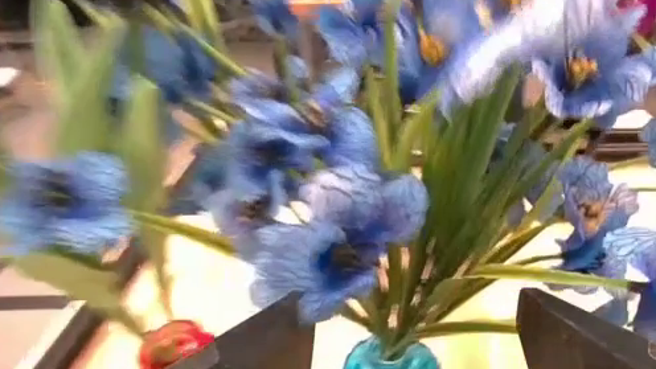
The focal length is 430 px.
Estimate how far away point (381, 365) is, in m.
0.252
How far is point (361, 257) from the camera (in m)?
0.114
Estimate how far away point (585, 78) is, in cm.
11.5
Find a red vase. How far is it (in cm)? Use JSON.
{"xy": [180, 337], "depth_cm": 22.4}
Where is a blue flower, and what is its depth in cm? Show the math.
Position in the image: (60, 210)
Opposite edges: (54, 160), (63, 246)
Span in pixels = √((63 - 54)² + (246 - 160)²) = 86 px
Real span ≈ 2.2 cm
Depth = focal length × real span / span in pixels = 430 × 2.2 / 86 = 11.0 cm
